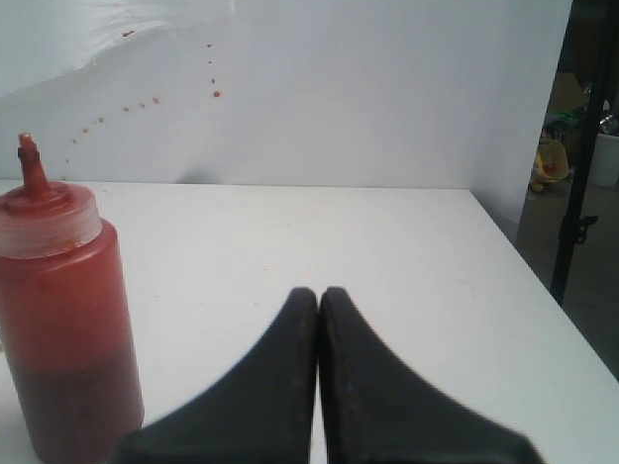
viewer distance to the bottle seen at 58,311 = 26.5 centimeters
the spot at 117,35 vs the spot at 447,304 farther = the spot at 117,35
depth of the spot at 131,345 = 32.5 centimeters
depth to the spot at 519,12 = 59.5 centimeters
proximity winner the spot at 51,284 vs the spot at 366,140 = the spot at 51,284
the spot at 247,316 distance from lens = 45.9 centimeters
